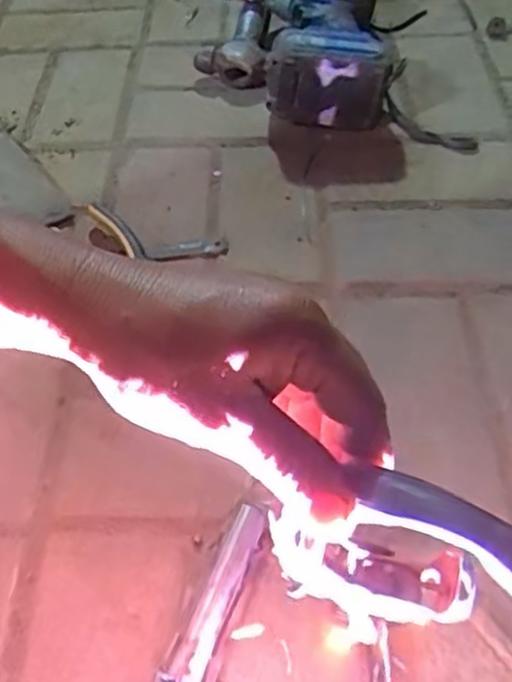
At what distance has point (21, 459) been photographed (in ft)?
1.597

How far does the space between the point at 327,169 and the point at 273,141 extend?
0.222ft

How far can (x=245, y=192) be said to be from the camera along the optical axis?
2.141 feet

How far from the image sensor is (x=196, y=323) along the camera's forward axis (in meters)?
0.234

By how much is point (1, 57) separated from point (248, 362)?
2.386 ft

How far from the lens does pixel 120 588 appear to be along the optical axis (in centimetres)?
43.4

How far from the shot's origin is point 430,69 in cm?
77.0

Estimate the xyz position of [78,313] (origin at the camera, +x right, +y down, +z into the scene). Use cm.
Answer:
(-6.0, -1.0, 23.8)

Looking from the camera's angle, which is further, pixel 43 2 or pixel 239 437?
pixel 43 2

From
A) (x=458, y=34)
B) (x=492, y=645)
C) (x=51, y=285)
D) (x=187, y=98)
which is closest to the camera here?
(x=51, y=285)

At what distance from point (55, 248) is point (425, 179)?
488mm

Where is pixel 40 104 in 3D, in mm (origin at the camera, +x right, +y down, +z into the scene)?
(-236, -259, 736)

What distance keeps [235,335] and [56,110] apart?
1.918ft

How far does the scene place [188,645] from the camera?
397mm

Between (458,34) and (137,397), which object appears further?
(458,34)

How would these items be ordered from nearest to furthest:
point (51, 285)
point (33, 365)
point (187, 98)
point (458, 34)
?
point (51, 285) → point (33, 365) → point (187, 98) → point (458, 34)

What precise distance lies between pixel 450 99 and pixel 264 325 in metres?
0.569

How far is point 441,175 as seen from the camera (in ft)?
2.187

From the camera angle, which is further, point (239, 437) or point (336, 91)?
point (336, 91)

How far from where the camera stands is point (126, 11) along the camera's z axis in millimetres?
851

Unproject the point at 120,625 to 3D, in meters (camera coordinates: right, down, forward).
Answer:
(-0.079, 0.160, 0.422)

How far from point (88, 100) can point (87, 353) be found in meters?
0.580

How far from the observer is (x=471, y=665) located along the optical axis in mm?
418
